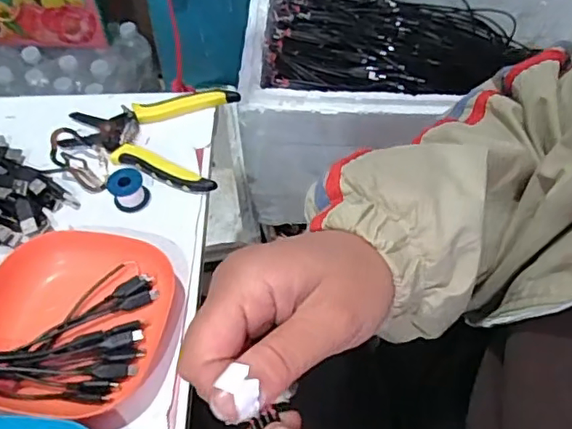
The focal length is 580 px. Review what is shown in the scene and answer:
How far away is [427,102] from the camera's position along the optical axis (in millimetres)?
597

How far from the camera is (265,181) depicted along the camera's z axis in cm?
69.3

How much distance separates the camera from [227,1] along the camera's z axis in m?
0.886

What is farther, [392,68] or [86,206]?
[392,68]

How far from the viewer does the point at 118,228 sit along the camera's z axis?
1.621 ft

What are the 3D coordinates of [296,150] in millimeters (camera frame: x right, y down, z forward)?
(11, -72, 645)

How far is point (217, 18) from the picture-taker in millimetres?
908

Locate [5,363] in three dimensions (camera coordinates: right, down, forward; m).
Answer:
(-0.194, 0.103, 0.408)

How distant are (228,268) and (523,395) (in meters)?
0.163

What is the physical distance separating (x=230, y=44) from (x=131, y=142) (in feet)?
1.482

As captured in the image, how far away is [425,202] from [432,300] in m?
0.053

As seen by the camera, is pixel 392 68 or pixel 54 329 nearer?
pixel 54 329

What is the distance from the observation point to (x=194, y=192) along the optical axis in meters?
0.507

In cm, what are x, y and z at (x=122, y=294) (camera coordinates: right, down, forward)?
(-12.5, 6.2, 45.0)

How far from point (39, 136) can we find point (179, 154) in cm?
13.7

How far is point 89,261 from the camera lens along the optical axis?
1.496ft

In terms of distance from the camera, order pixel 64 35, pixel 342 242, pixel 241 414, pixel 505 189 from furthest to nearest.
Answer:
pixel 64 35 > pixel 505 189 > pixel 342 242 > pixel 241 414

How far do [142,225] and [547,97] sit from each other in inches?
12.91

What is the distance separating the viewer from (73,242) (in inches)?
17.93

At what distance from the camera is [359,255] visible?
261 mm

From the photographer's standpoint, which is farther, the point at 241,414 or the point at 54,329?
the point at 54,329

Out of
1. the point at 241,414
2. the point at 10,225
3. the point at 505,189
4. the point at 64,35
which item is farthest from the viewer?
the point at 64,35

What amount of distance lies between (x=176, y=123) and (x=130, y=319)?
206mm
